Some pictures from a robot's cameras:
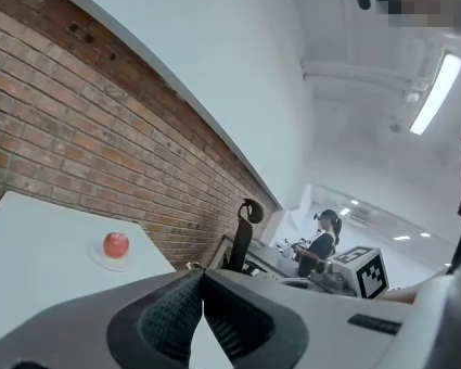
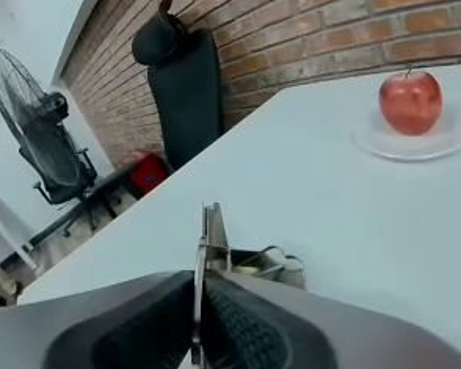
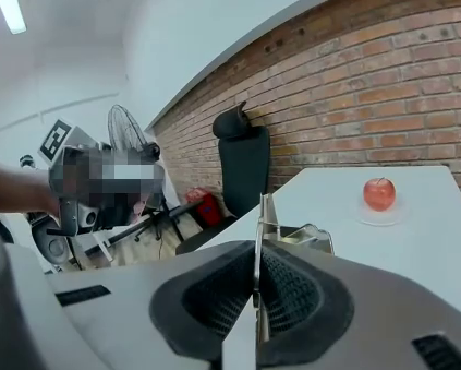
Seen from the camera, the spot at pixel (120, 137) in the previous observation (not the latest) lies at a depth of 193 centimetres.
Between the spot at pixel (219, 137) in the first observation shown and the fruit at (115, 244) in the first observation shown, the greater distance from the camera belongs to the spot at pixel (219, 137) in the first observation shown.
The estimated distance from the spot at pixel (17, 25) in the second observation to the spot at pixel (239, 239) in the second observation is 331 centimetres.
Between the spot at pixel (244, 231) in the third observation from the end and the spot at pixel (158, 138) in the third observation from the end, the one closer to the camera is the spot at pixel (158, 138) in the third observation from the end.
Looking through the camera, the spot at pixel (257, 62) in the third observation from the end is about 98 centimetres away.
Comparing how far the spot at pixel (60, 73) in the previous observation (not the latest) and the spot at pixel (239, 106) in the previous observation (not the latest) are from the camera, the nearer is the spot at pixel (239, 106) in the previous observation (not the latest).
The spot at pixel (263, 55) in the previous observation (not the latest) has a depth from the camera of 68 centimetres.
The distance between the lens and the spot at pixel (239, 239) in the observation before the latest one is 26 centimetres.
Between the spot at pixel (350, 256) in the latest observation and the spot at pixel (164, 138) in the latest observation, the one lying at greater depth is the spot at pixel (164, 138) in the latest observation.
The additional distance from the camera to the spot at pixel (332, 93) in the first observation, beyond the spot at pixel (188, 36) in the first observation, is 161 centimetres.
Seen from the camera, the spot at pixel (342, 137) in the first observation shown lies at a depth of 301 centimetres.
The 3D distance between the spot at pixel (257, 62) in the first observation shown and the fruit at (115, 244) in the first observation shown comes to 129 centimetres.
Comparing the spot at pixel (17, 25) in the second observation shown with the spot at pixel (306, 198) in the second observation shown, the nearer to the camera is the spot at pixel (306, 198) in the second observation shown.
